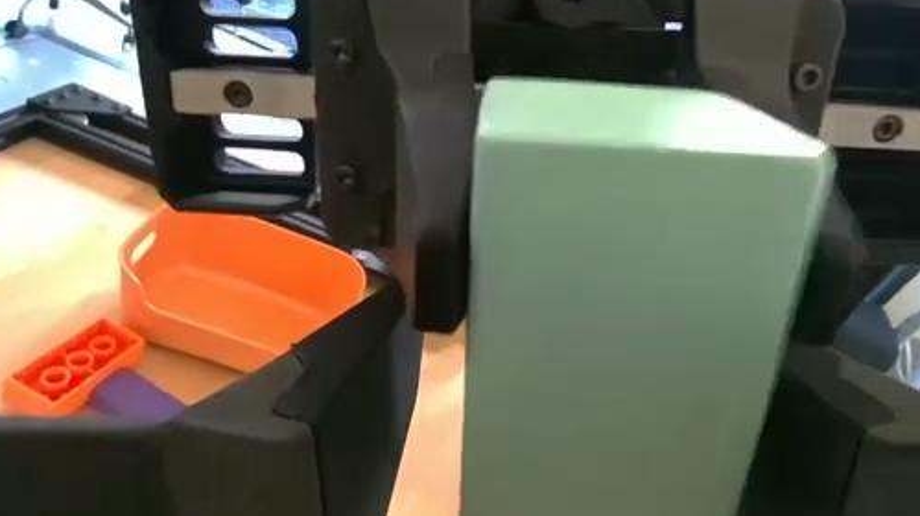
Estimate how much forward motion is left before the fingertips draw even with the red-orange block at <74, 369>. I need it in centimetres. About 18.9 cm along the axis.
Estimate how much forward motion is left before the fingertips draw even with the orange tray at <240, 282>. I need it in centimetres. About 32.6 cm along the axis.
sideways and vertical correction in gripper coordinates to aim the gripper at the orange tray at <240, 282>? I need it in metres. To center the orange tray at <240, 282> on the tool axis, the gripper moves 0.207 m to the left and 0.169 m down.
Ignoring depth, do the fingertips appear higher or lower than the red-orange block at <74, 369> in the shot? The fingertips are higher in the shot.
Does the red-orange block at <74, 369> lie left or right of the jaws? Pretty sure it's left.
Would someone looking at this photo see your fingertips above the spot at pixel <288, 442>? Yes.
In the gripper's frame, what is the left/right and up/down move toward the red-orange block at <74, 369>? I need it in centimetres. Move 24.8 cm to the left and 15.3 cm down.
